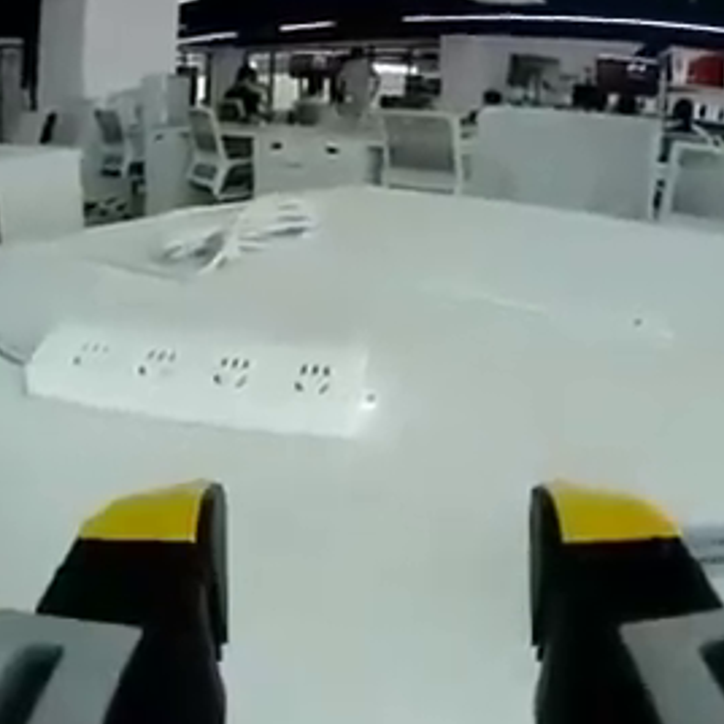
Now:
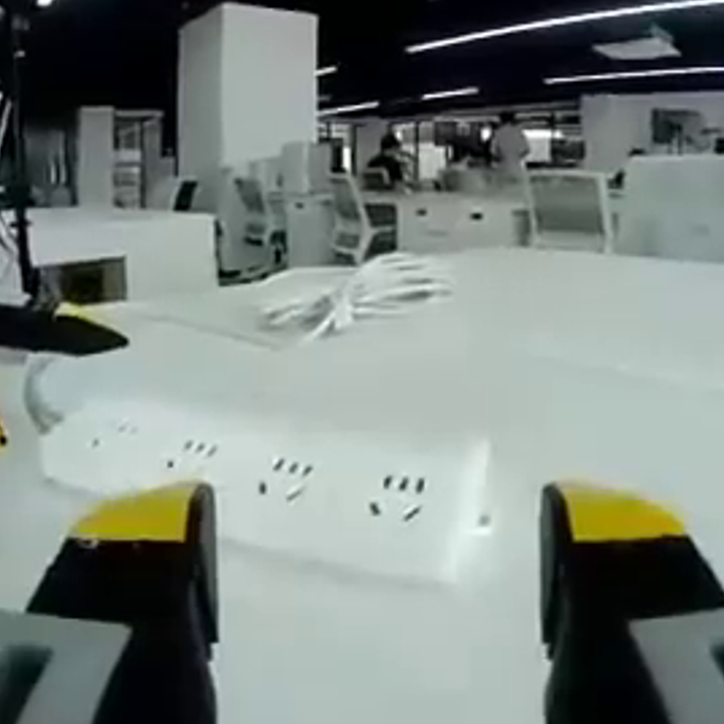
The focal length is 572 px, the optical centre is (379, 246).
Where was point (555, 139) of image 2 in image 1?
[410, 75]
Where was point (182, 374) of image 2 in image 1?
[107, 303]
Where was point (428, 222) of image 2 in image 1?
[283, 155]
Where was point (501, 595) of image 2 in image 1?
[391, 444]
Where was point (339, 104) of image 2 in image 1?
[196, 32]
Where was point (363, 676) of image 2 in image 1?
[311, 496]
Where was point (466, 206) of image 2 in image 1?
[321, 141]
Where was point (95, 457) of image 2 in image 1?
[75, 372]
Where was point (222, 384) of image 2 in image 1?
[144, 310]
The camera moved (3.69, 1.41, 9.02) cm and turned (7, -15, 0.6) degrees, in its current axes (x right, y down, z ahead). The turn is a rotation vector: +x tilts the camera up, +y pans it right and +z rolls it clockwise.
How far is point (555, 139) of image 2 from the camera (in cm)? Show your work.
Match in image 1: (410, 75)
Lens distortion: too large to triangulate
Depth ≈ 484.0 cm
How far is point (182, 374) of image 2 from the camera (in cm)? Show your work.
Match in image 1: (107, 303)
Lens distortion: too large to triangulate
Depth ≈ 40.6 cm
